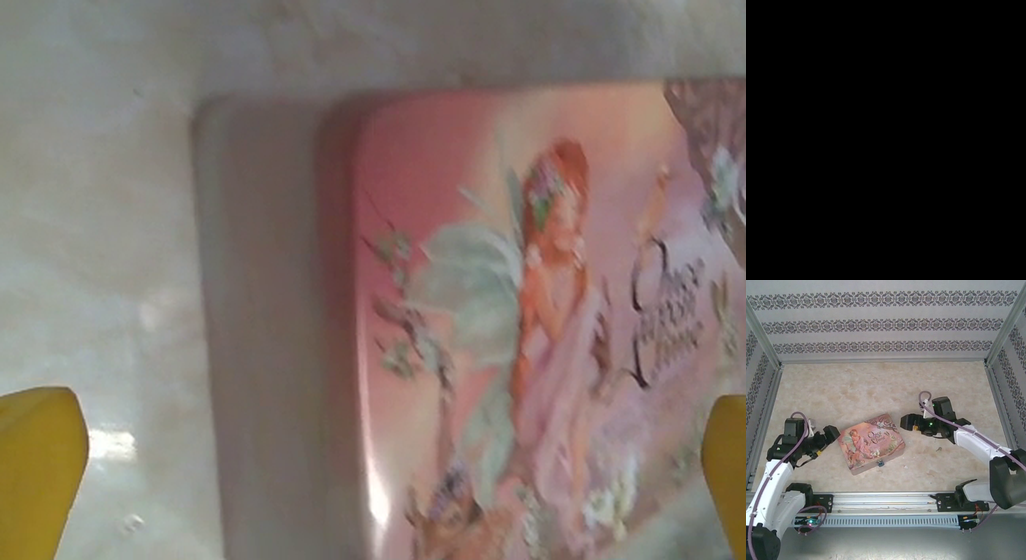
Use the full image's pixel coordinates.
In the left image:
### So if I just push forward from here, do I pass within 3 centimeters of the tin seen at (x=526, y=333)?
Nope.

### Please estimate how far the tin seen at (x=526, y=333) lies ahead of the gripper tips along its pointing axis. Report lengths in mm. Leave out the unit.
72

